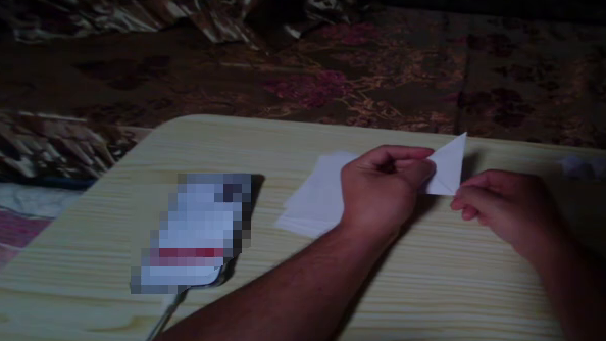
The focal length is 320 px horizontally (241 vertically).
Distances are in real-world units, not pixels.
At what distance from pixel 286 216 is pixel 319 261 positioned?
0.121 meters

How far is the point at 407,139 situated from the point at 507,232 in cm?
23.6

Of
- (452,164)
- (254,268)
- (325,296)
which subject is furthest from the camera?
(254,268)

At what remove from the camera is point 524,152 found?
1.168 ft

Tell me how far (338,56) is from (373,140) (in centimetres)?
66.6

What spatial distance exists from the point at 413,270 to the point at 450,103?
2.073 feet

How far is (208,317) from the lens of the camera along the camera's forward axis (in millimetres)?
237

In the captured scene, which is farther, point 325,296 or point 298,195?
point 298,195

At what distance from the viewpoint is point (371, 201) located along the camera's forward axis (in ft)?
0.882

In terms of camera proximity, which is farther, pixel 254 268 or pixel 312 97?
pixel 312 97

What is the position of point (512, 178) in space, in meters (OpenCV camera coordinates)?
(0.189, 0.008, 0.257)

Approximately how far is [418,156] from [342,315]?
196mm

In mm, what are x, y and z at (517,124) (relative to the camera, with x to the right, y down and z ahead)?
(490, -150, 655)

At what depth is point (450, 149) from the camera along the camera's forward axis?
288 millimetres

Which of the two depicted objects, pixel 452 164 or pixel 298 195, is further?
pixel 298 195

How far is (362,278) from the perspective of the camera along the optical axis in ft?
0.880

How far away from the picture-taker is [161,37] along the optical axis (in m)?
1.147

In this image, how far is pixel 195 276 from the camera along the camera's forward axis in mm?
327

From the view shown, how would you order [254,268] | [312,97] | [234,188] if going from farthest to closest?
[312,97]
[234,188]
[254,268]

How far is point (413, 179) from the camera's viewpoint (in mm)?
272

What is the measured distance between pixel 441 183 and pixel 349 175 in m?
0.092

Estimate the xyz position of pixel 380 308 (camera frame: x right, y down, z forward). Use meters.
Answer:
(0.066, 0.161, 0.271)

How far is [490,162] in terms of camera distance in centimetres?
36.2
